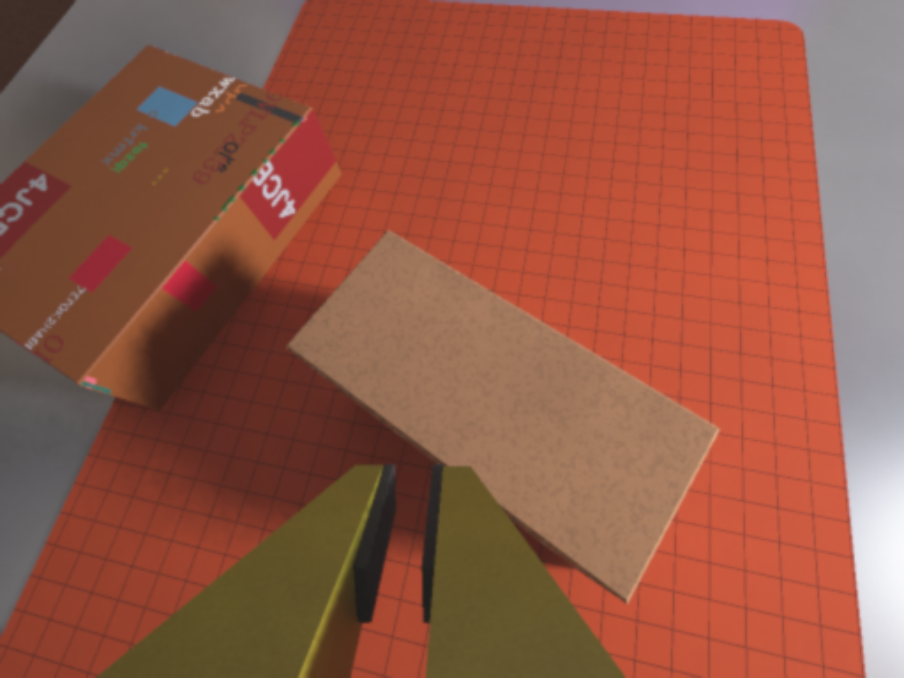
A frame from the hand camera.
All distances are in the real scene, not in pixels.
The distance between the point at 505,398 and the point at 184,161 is 18.4 cm.
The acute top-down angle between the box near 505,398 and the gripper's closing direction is 36 deg.
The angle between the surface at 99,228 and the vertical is 90 deg.
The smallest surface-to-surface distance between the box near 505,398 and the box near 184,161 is 7.5 cm.
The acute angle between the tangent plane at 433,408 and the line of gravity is 90 deg.
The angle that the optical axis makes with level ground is 68 deg.
